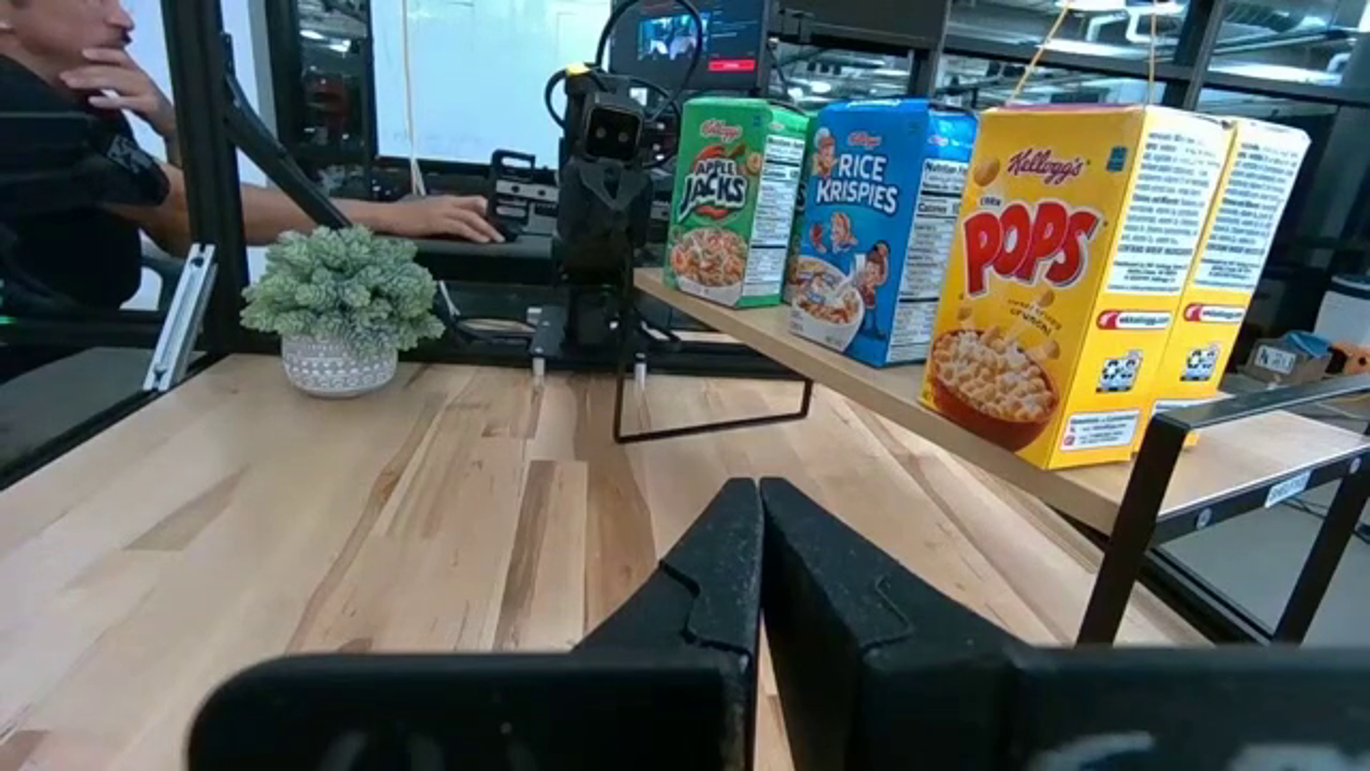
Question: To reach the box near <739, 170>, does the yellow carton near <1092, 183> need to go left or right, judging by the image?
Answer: Left.

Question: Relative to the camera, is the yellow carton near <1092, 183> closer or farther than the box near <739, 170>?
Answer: Closer.

